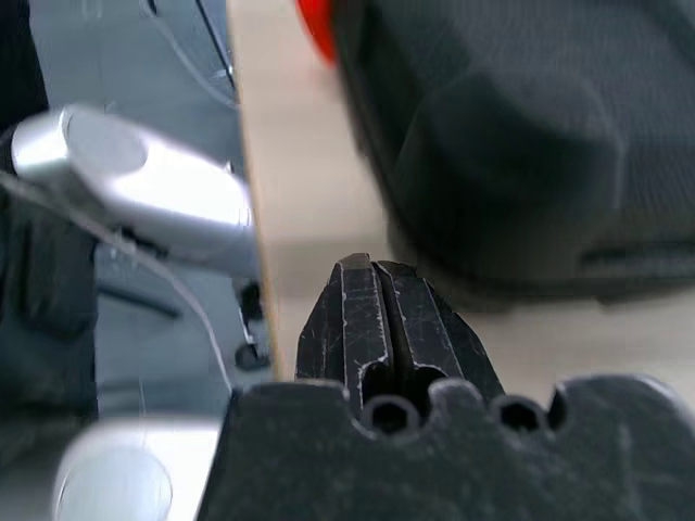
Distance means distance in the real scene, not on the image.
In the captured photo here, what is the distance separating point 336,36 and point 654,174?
0.107 meters

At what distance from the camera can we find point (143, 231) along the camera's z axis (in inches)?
13.55

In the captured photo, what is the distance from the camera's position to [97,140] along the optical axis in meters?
0.317

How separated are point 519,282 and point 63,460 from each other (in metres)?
0.262

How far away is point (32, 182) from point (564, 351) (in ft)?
1.111

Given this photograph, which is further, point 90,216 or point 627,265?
point 90,216

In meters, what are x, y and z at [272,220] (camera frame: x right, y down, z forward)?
(-0.022, -0.011, 0.134)

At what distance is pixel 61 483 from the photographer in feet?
0.746

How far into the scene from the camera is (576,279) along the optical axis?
94 millimetres

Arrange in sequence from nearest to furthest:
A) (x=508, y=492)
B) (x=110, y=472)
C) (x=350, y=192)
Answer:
1. (x=508, y=492)
2. (x=350, y=192)
3. (x=110, y=472)

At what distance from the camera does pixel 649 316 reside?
0.118m

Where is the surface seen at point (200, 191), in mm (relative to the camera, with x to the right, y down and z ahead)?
(-124, -57, 371)

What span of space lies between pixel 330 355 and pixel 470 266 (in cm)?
5.1

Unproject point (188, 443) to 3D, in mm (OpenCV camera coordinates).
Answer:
(-97, 116, 265)

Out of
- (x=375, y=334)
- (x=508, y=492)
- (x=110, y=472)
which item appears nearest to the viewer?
(x=508, y=492)

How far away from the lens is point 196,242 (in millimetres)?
378

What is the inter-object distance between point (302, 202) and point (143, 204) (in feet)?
0.790

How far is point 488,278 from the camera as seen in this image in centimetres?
10.1

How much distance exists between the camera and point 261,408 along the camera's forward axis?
5.2cm

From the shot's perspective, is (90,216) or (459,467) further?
(90,216)

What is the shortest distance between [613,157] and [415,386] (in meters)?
0.068

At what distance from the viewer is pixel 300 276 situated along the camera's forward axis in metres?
0.125

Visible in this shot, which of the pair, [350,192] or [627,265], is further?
[350,192]
